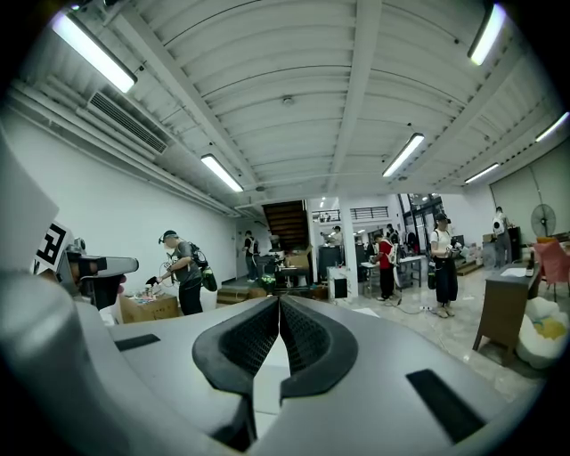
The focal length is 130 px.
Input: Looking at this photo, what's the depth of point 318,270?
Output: 10.9 ft.
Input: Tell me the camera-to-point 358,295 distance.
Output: 9.2 ft.
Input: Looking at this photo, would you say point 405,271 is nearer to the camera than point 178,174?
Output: Nope.
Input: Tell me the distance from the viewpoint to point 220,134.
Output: 4.6 ft.
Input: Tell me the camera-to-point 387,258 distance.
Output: 7.5 ft.
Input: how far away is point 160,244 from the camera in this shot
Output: 6.4 ft.
